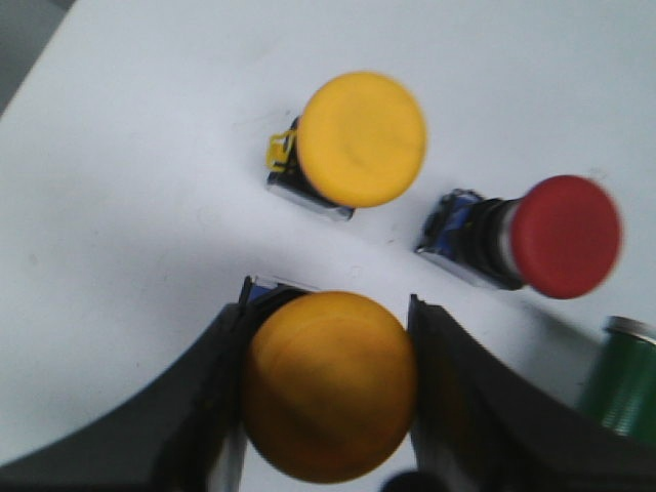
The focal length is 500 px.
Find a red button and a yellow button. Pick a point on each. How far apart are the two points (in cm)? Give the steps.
Red button: pixel (566, 230), depth ≈ 15.5 cm
Yellow button: pixel (361, 140), depth ≈ 14.3 cm
Offset in the image plane ≈ 6.9 cm
Depth offset = 15.5 − 14.3 = 1.2 cm
Total distance = √(offset in the image plane² + depth offset²) = √(6.9² + 1.2²) = 7.0 cm
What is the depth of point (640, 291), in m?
0.248
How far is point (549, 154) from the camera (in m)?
0.241
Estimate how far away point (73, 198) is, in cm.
19.6
